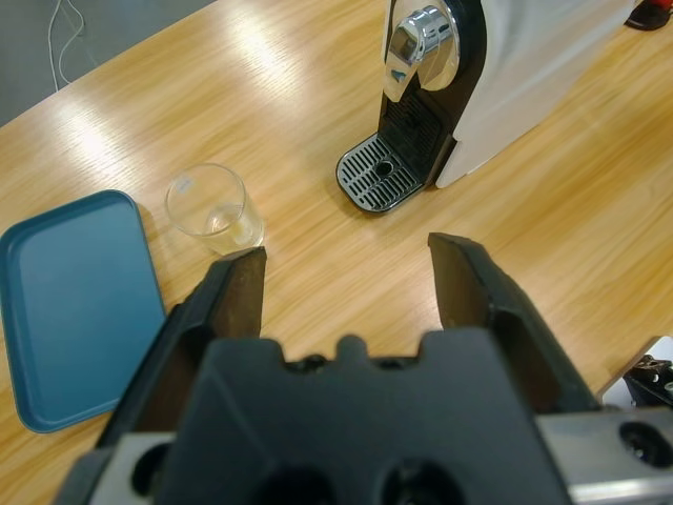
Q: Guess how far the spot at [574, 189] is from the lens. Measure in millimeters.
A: Around 371 millimeters
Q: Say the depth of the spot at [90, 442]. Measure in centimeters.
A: Around 31.1 centimeters
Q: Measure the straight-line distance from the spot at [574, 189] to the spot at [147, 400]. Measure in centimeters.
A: Around 45.8 centimeters
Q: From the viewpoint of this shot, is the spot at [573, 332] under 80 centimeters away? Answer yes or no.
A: Yes
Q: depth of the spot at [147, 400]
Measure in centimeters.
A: Around 6.1 centimeters
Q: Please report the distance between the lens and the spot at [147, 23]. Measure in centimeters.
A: Around 139.6 centimeters
